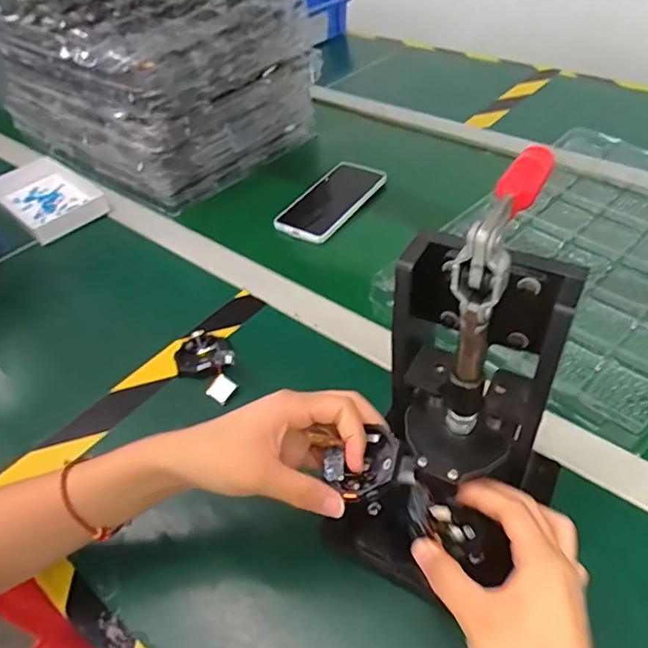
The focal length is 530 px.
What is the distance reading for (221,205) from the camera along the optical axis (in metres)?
0.774

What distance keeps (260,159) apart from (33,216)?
0.321 meters

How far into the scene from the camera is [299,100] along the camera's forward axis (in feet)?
2.692

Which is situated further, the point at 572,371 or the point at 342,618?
the point at 572,371

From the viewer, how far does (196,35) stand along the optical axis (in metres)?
0.695

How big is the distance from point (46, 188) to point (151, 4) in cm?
31.7

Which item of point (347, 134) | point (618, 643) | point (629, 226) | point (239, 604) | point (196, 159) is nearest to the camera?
point (618, 643)

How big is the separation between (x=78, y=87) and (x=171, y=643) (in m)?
0.665

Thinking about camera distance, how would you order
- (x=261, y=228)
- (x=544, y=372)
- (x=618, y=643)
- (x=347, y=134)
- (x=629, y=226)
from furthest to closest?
(x=347, y=134)
(x=261, y=228)
(x=629, y=226)
(x=618, y=643)
(x=544, y=372)

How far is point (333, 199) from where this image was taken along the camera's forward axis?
0.906 metres

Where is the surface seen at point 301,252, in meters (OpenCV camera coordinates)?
(-0.038, -0.128, 0.946)

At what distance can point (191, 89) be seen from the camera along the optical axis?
26.97 inches

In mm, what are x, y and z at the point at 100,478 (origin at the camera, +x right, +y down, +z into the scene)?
(-138, 96, 341)

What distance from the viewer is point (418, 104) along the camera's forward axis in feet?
3.723

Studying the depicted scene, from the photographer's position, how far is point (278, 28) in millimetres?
754

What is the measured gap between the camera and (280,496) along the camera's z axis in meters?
0.312

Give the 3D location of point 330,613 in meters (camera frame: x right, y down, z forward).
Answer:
(0.005, 0.192, 0.353)

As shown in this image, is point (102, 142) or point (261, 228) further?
point (261, 228)

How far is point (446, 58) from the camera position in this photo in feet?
3.539

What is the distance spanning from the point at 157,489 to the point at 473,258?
9.56 inches

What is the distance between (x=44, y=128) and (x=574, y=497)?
0.884 meters

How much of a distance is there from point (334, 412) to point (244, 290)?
295 millimetres

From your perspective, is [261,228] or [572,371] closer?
[572,371]
